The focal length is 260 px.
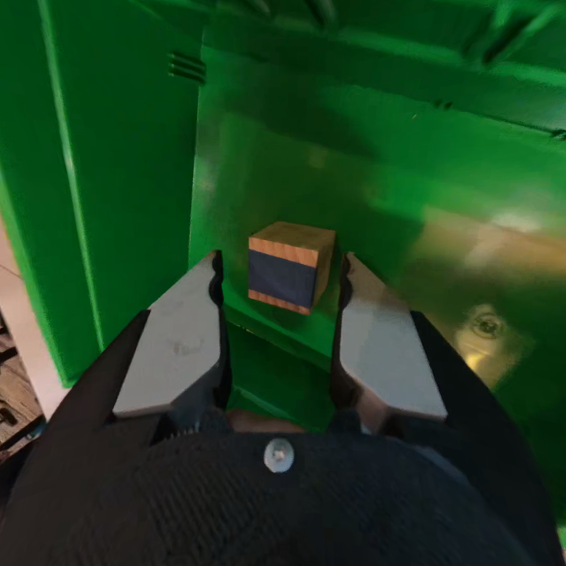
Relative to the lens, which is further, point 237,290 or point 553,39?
point 237,290

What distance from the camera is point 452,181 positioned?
0.409ft

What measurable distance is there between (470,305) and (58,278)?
0.726ft

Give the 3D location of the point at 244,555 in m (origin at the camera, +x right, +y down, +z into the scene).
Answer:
(-0.006, 0.041, 0.040)

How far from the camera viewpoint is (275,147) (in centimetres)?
14.9

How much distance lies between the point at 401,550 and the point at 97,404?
6.7 centimetres

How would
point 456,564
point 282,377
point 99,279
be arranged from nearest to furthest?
point 456,564, point 99,279, point 282,377

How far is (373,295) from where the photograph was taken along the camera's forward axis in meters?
0.099

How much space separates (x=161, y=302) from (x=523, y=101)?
0.143 m

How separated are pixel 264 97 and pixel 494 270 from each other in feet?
0.509

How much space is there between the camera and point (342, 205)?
0.491 feet

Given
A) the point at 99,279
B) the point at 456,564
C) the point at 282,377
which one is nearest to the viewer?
the point at 456,564

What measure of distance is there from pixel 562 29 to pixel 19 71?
15.2 cm

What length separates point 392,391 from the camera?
0.217 feet

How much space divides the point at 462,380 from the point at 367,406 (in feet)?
0.087

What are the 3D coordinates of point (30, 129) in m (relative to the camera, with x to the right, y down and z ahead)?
(-0.095, -0.058, 0.095)

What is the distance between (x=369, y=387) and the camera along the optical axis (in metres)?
0.067

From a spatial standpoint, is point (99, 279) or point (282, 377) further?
point (282, 377)

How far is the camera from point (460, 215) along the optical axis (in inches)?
5.12

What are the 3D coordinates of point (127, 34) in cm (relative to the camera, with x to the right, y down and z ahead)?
(-6.6, -10.6, 10.6)

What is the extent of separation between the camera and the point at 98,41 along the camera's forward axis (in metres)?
0.098

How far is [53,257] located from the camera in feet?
0.403

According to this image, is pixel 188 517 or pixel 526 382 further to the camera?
pixel 526 382
